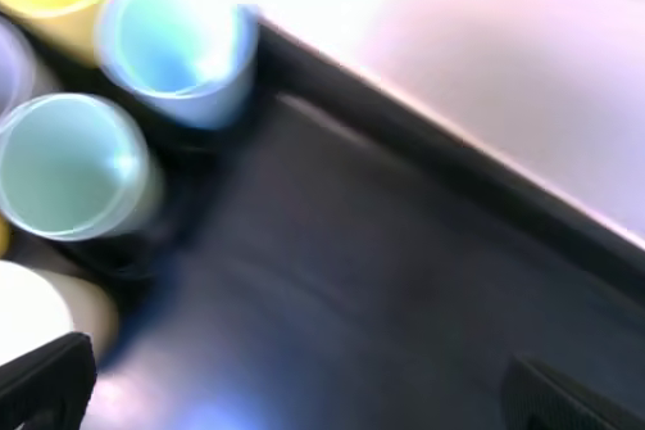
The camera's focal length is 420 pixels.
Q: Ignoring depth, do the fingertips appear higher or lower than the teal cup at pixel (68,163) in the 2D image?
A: lower
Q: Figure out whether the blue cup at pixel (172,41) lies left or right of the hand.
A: left
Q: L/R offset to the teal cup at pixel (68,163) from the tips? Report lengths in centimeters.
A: left by 13.1
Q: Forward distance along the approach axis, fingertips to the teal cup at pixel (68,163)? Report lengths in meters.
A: 0.127
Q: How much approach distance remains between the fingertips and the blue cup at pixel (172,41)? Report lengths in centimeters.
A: 18.1
